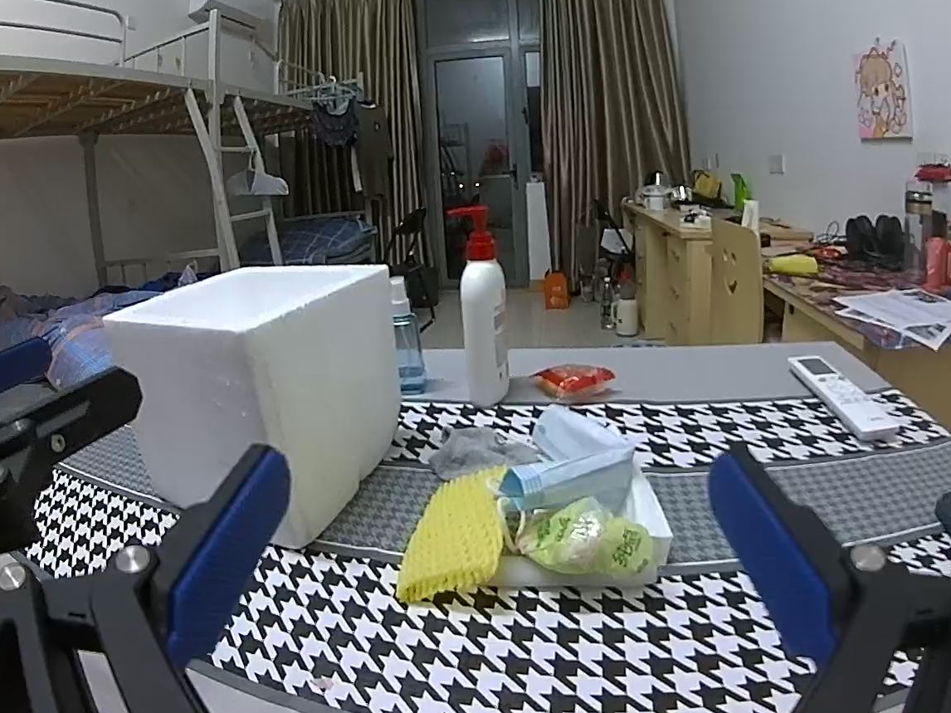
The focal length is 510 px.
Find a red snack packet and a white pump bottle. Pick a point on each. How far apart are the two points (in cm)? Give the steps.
Red snack packet: pixel (574, 378), depth: about 50.1 cm
White pump bottle: pixel (483, 329), depth: about 47.6 cm
Difference in the image plane: about 10.4 cm
Depth difference = 50.1 - 47.6 = 2.5 cm
Distance = sqrt(difference in the image plane^2 + depth difference^2) = sqrt(10.4^2 + 2.5^2) = 10.7 cm
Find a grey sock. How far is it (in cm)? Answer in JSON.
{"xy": [469, 453], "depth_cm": 39.3}
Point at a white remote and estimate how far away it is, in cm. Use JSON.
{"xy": [842, 395], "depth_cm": 40.6}
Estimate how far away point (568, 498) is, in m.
0.278
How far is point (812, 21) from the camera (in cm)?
141.4
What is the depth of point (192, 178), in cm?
281.9
